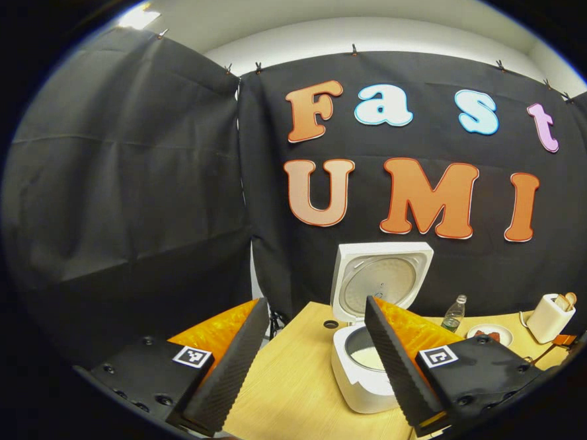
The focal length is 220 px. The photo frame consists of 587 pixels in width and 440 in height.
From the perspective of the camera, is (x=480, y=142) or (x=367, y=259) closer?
(x=367, y=259)

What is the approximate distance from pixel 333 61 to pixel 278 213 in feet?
2.954

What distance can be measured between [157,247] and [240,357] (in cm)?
64.4

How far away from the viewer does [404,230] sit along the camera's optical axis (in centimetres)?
66.3

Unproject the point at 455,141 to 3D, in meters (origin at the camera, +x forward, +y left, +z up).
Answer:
(0.528, -0.559, 0.315)

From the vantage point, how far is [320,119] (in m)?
0.785

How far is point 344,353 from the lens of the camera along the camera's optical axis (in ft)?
1.144

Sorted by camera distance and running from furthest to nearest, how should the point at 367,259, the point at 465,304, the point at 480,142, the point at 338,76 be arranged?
1. the point at 338,76
2. the point at 465,304
3. the point at 480,142
4. the point at 367,259

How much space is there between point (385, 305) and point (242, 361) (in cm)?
10.0

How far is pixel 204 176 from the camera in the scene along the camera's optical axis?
79.0 centimetres

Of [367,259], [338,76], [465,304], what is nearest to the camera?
[367,259]

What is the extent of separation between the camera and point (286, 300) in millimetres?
1113

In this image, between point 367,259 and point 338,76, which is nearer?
point 367,259

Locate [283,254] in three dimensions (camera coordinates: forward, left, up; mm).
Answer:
(1059, 50, -197)

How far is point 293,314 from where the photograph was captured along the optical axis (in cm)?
112.8

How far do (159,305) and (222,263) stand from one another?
1.162ft

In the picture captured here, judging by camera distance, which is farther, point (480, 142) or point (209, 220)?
point (209, 220)

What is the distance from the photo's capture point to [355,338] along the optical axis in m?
0.427

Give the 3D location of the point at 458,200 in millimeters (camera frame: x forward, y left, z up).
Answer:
(551, -553, 72)

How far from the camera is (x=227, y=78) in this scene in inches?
34.55

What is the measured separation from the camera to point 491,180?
0.477 metres

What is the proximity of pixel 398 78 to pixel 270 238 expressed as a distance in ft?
3.359

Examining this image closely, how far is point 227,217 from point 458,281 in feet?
3.248
